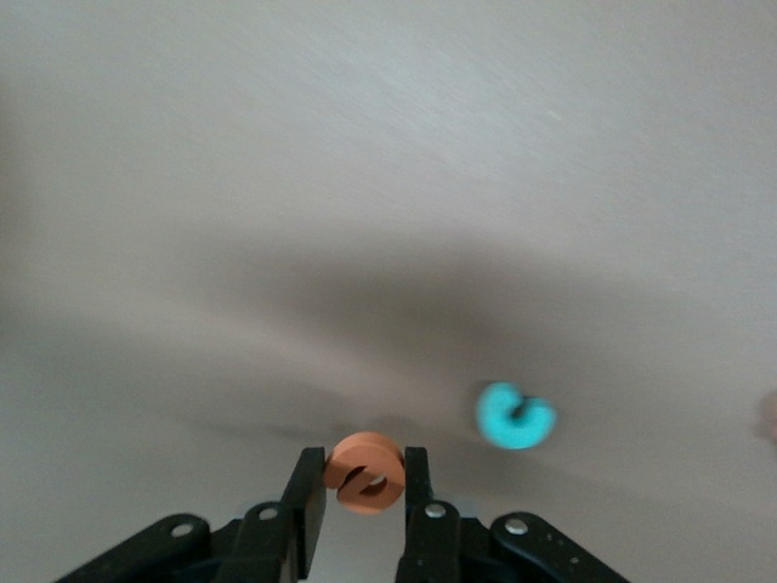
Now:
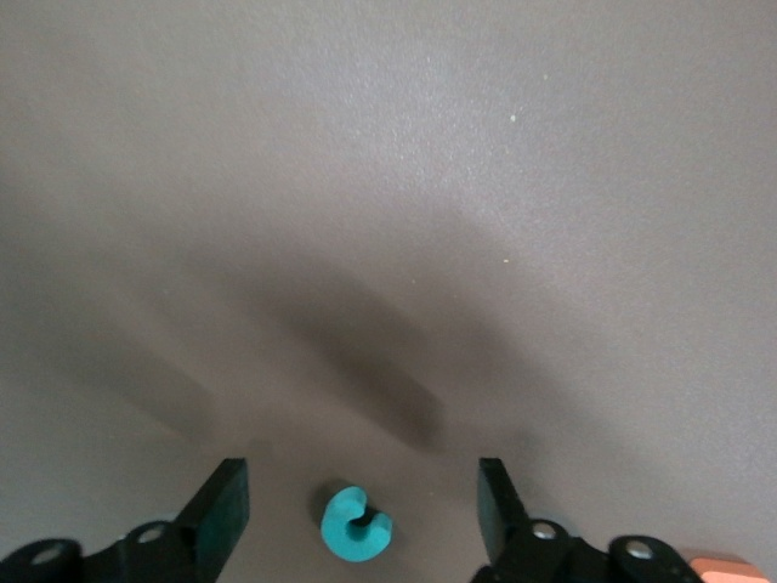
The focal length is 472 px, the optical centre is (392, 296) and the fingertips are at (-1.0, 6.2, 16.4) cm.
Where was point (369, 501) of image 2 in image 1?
[521, 391]
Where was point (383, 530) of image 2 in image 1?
[543, 410]
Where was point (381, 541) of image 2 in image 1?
[546, 420]
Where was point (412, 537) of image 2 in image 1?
[573, 410]
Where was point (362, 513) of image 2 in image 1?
[517, 402]
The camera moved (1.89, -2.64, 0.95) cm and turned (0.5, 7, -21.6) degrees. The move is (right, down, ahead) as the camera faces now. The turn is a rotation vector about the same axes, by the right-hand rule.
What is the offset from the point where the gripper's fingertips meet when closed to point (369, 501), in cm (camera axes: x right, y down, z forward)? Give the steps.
Match in image 1: (521, 391)
Lens distortion: small
Corrected for the turn = (521, 391) rotated by (-0.5, -7, 21.6) degrees = (419, 423)
Parallax in y = 423 - 501 = -78 px
Pixels from centre = 423 - 296 = 127 px
Depth = (focal length * move down - pixels from centre * move ahead) / parallax = (472 * (-2.64) - 127 * 0.95) / (-78) = (-1246.08 - 120.65) / (-78) = -1366.73 / (-78) = 17.5 cm
Right of the camera = (x - centre x) * depth / focal length = (369 - 392) * 17.5 / 472 = -0.9 cm
Down from the camera = (y - centre y) * depth / focal length = (501 - 296) * 17.5 / 472 = 7.6 cm
Offset = (right, down, depth) - fingertips = (-0.9, 7.6, 17.5) - (-1.0, 6.2, 16.4) = (0.1, 1.4, 1.1) cm
Between the fingers? maybe
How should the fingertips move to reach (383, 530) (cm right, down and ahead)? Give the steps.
Match in image 1: (543, 410)
Lens distortion: small
Corrected for the turn = (543, 410) rotated by (-0.5, -7, 21.6) degrees = (432, 447)
Parallax in y = 447 - 530 = -83 px
Pixels from centre = 447 - 296 = 151 px
Depth = (focal length * move down - pixels from centre * move ahead) / parallax = (472 * (-2.64) - 151 * 0.95) / (-83) = (-1246.08 - 143.45) / (-83) = -1389.53 / (-83) = 16.7 cm
Right of the camera = (x - centre x) * depth / focal length = (383 - 392) * 16.7 / 472 = -0.3 cm
Down from the camera = (y - centre y) * depth / focal length = (530 - 296) * 16.7 / 472 = 8.3 cm
Offset = (right, down, depth) - fingertips = (-0.3, 8.3, 16.7) - (-1.0, 6.2, 16.4) = (0.7, 2.1, 0.3) cm
Between the fingers? no
